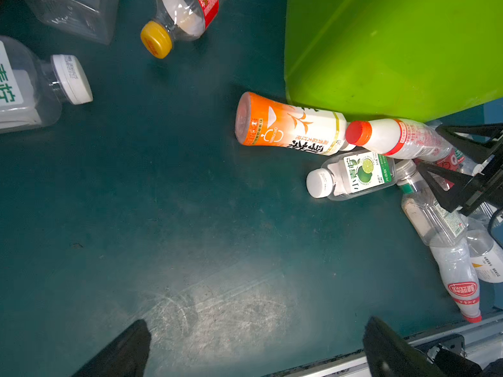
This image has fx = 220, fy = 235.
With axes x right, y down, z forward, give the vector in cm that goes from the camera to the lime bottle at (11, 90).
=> -20.8, -8.9, 18.3
